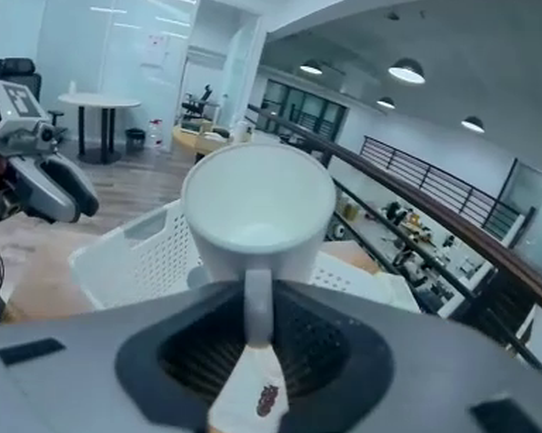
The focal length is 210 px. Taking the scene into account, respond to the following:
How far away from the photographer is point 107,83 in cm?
203.0

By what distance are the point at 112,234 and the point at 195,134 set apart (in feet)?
4.575

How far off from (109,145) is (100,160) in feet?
1.007

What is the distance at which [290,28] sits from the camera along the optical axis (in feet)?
6.668

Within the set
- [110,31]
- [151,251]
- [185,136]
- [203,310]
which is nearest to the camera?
[203,310]

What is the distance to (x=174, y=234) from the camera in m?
0.361

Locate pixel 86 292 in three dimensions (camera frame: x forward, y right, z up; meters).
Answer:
(0.192, -0.204, -0.096)

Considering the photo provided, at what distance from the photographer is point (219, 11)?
2338 mm

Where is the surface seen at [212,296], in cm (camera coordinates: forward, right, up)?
(9.1, -2.5, -3.6)

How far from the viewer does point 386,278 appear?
58.9cm

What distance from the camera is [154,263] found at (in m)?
0.333

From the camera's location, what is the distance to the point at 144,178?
83.20 inches

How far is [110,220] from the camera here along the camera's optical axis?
147.7 cm

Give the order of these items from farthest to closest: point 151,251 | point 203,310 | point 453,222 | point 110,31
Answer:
point 110,31 → point 453,222 → point 151,251 → point 203,310

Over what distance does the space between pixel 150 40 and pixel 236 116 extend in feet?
5.504

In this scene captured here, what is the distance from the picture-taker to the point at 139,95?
2.292 m

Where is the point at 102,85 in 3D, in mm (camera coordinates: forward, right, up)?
(2006, -2293, 1676)

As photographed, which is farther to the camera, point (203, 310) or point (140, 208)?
point (140, 208)

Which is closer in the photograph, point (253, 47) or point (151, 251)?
point (151, 251)

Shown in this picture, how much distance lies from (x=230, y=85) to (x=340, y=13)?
2.425 meters

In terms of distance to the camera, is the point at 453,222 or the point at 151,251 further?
the point at 453,222

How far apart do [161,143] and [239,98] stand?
4.497ft

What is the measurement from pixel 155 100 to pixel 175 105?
11.45 inches
